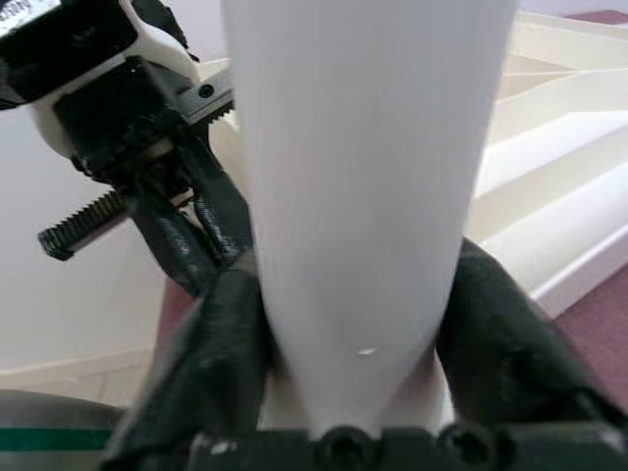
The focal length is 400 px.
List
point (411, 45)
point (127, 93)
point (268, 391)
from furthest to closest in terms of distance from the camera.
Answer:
1. point (127, 93)
2. point (268, 391)
3. point (411, 45)

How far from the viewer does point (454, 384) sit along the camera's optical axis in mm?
67

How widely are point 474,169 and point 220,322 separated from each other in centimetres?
4.6

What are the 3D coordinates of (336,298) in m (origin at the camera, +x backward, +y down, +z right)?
(-0.060, 0.010, 0.003)

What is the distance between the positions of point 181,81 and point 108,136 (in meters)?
0.036

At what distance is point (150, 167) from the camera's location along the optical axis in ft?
0.452

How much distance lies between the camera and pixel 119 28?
121 mm

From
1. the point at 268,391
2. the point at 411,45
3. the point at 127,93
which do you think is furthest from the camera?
the point at 127,93

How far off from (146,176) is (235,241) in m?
0.041

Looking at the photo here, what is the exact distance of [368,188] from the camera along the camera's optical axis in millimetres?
56

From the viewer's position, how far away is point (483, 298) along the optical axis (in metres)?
0.064

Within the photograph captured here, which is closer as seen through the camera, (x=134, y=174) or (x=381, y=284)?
(x=381, y=284)

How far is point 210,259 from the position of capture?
129mm

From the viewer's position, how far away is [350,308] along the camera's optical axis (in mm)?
61

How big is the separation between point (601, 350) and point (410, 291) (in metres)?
0.150

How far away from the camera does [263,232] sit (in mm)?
62

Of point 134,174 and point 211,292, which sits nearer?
point 211,292

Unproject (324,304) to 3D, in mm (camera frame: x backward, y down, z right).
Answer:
(-61, 11, 2)

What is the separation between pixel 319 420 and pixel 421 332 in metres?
0.027

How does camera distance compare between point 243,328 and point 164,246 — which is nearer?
point 243,328

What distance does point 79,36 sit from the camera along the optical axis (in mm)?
115

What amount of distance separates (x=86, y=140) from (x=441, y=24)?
0.118 meters

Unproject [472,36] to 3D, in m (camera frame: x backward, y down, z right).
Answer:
(-0.055, -0.027, 0.022)
